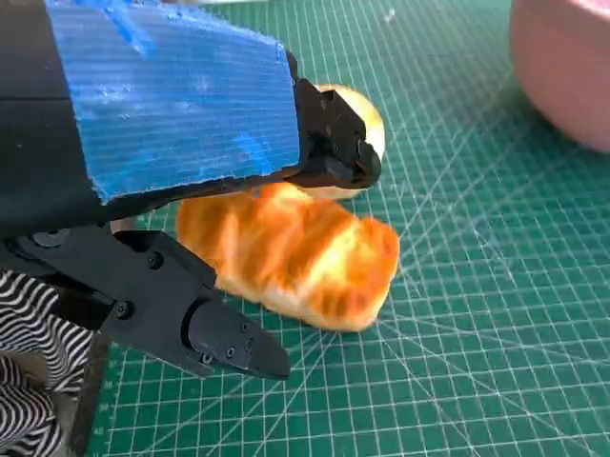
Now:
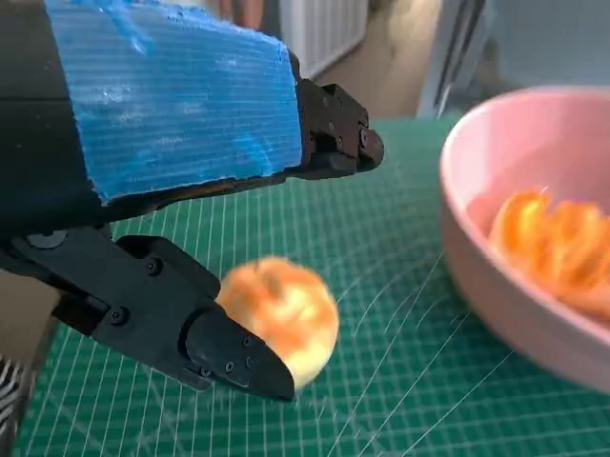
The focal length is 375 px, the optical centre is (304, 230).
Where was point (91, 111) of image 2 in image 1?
on the gripper
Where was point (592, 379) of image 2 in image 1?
out of view
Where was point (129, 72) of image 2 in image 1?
on the gripper
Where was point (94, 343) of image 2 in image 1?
hidden
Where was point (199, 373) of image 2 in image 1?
on the gripper
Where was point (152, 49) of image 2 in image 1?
on the gripper
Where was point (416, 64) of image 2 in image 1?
out of view
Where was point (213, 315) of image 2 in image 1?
on the gripper
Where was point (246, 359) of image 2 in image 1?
on the gripper
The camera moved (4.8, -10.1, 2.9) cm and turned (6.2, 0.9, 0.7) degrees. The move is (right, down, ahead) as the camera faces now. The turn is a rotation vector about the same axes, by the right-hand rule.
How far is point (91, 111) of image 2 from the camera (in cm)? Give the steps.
Match in image 1: it moves with the camera, so can't triangulate
Depth by eye ≈ 5.2 cm
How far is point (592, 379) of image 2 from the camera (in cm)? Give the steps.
Match in image 1: out of view, so can't triangulate
Depth by eye ≈ 16.4 cm
